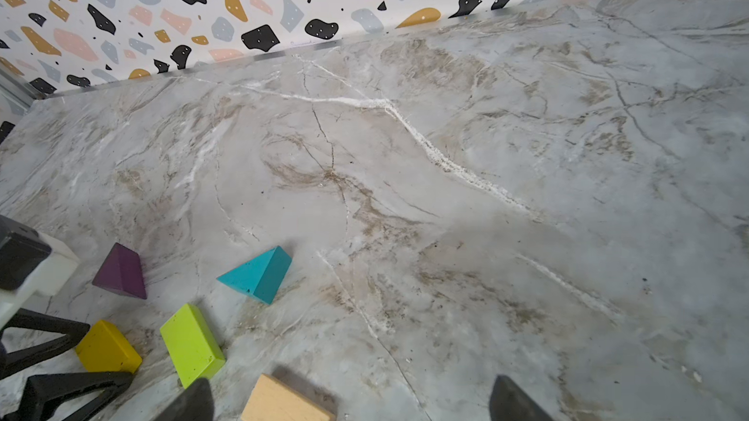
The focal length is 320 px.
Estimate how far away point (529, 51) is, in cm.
32.7
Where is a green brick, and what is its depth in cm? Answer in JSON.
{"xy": [195, 352], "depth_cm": 25.0}
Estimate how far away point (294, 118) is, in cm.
37.8
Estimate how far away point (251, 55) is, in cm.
50.9
